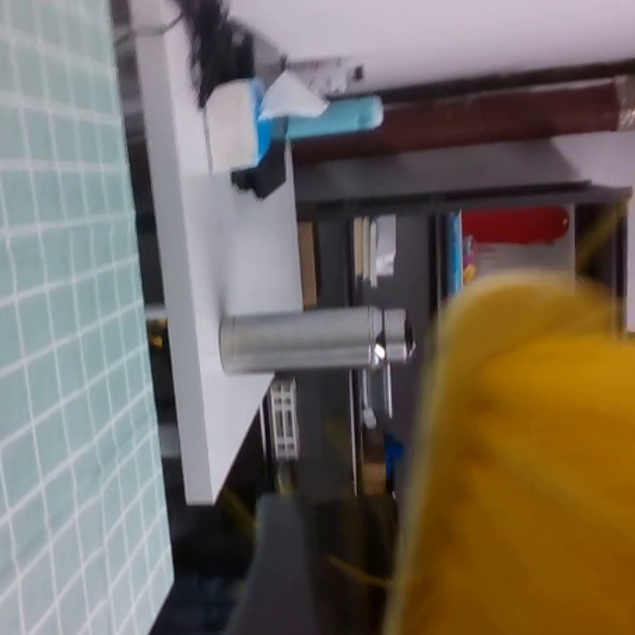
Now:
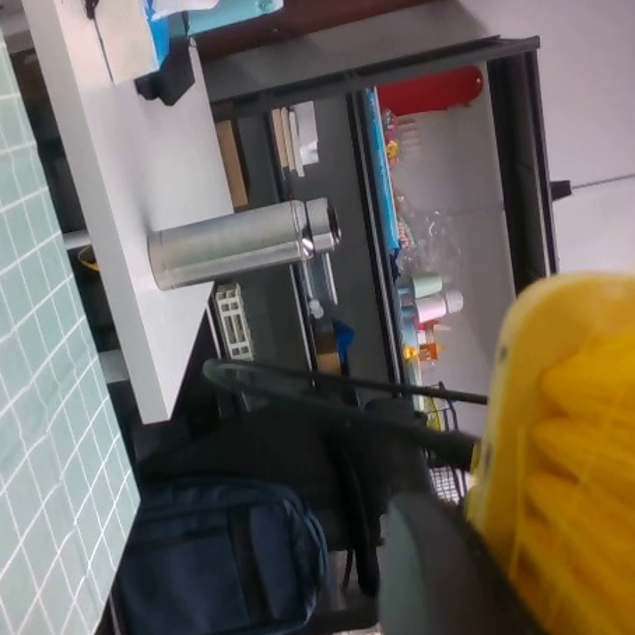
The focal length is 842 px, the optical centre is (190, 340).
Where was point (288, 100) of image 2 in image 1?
[372, 211]
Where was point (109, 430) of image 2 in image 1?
[156, 504]
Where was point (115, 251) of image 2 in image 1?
[188, 328]
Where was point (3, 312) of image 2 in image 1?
[78, 368]
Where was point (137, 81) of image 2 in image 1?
[234, 173]
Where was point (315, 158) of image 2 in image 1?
[390, 271]
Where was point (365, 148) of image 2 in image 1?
[442, 269]
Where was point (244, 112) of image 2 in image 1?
[326, 216]
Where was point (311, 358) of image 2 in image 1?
[356, 465]
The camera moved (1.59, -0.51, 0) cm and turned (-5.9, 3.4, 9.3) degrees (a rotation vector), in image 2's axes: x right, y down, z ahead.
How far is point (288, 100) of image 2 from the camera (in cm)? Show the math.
Match in image 1: (372, 211)
Lens distortion: small
Without the rotation = (372, 211) rotated by (5.9, -3.4, -9.3) degrees = (294, 98)
Parallax in x = 294 − 288 = 6 px, too small to triangulate
Depth ≈ 252.7 cm
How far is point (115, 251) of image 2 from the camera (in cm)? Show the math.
Match in image 1: (188, 328)
Lens distortion: small
Without the rotation = (188, 328) rotated by (5.9, -3.4, -9.3) degrees = (129, 246)
Parallax in x = 129 − 115 = 14 px
Pixels from centre = 129 − 190 = -61 px
Depth = (focal length × move right − pixels from centre × move ahead) ÷ parallax = (842 × 1.59 − (-61) × 0) ÷ 14 = (1338.78 − 0) ÷ 14 = 1338.78 ÷ 14 = 95.6 cm
